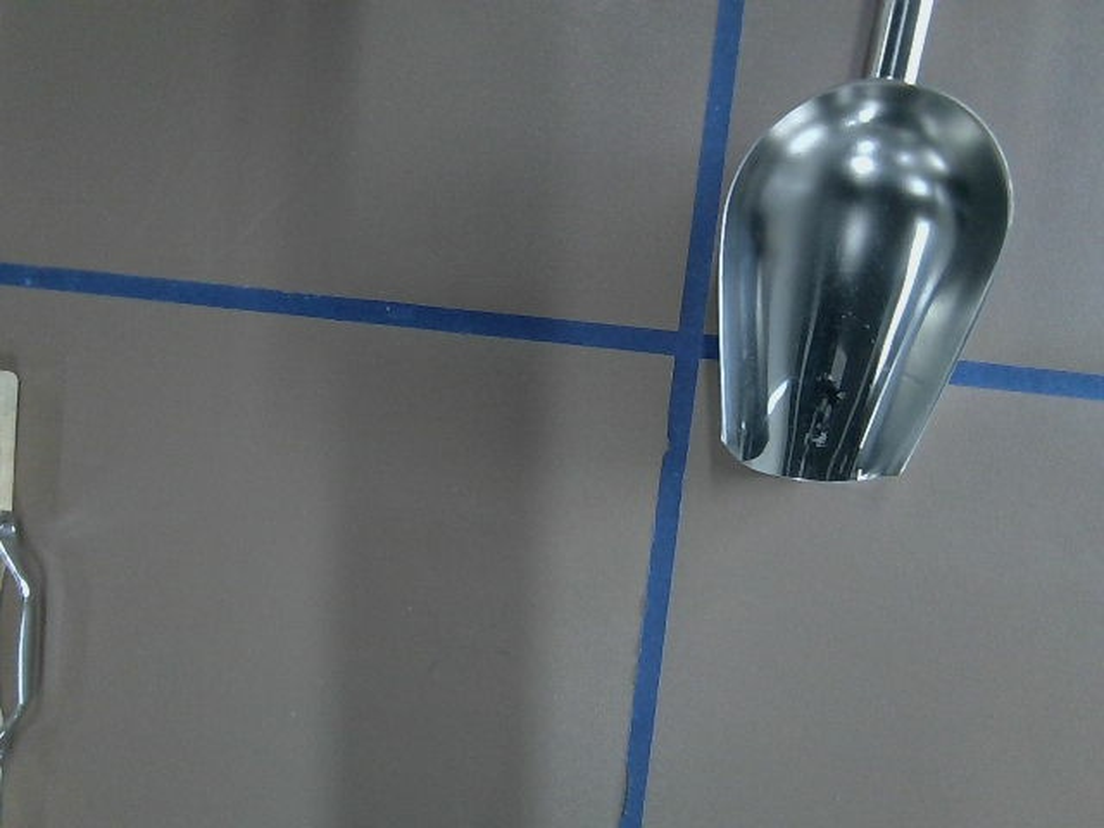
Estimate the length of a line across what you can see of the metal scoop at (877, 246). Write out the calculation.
Actual span: about 9.8 cm
Endpoints: (727, 197), (989, 284)
Apparent span = sqrt((989 - 727)^2 + (284 - 197)^2) = 276 px
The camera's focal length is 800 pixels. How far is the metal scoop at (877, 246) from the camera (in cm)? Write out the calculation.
Depth = focal length * actual span / apparent span = 800 * 9.8 / 276 = 28.4 cm
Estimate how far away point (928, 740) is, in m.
0.33
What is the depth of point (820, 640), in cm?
33.0
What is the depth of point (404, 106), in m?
0.33
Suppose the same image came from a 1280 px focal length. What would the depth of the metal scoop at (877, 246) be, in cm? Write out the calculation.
Depth = focal length * actual span / apparent span = 1280 * 9.8 / 276 = 45.4 cm
